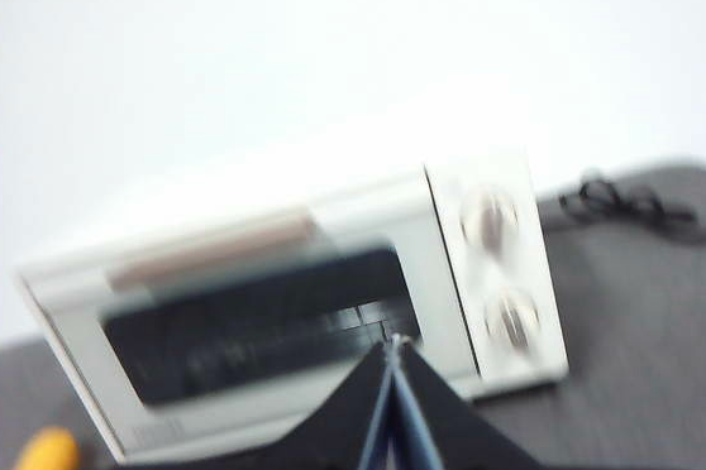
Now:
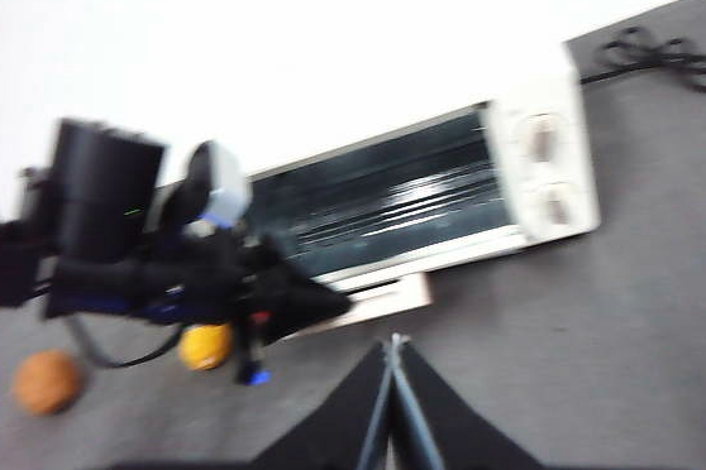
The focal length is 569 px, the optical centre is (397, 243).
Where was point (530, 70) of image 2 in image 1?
[477, 141]
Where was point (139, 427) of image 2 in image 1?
out of view
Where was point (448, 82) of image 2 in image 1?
[379, 157]
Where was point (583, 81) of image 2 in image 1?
[548, 233]
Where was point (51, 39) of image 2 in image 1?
out of view
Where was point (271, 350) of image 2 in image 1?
out of view
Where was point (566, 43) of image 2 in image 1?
[529, 204]
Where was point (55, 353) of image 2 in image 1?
out of view
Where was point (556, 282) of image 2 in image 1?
[513, 439]
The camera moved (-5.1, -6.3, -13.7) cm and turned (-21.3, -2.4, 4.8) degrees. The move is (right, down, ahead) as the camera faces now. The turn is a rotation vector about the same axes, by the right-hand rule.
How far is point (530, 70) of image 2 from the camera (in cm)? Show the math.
Same point in image 1: (477, 141)
Lens distortion: small
Corrected for the turn = (477, 141) rotated by (21.3, 2.4, -4.8) degrees = (496, -116)
Shift in y = -116 - 70 = -186 px
Pixels from centre = -116 - 243 = -359 px
Depth = (focal length × move down - pixels from centre × move ahead) / shift = (569 × (-6.3) - (-359) × (-13.7)) / (-186) = (-3584.7 - 4918.3) / (-186) = -8503 / (-186) = 45.7 cm
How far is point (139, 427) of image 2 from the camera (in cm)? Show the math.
Same point in image 1: out of view, so can't triangulate
Depth by eye ≈ 60.6 cm
